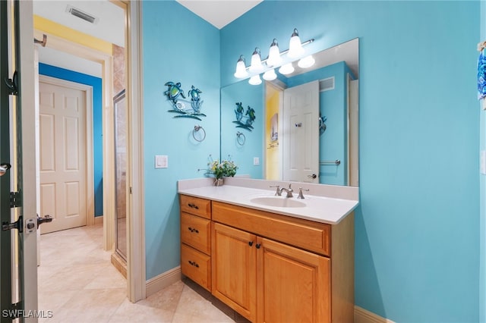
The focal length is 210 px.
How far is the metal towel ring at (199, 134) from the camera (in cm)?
213.0
